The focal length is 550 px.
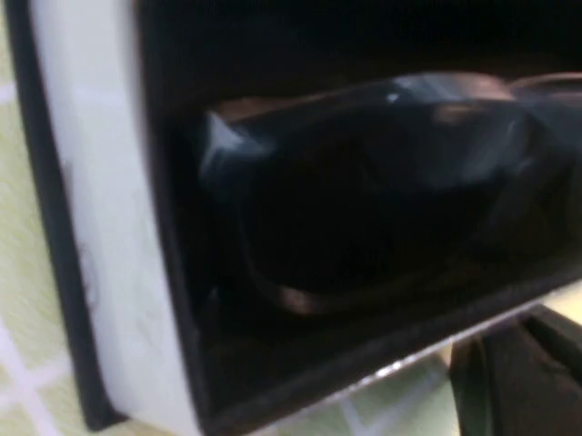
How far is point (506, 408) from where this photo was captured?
74mm

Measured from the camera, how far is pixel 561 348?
0.090 m

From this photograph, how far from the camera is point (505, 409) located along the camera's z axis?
74 mm

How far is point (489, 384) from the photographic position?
3.32 inches

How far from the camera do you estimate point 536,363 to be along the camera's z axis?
0.086 metres

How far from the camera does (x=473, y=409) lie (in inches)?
3.90
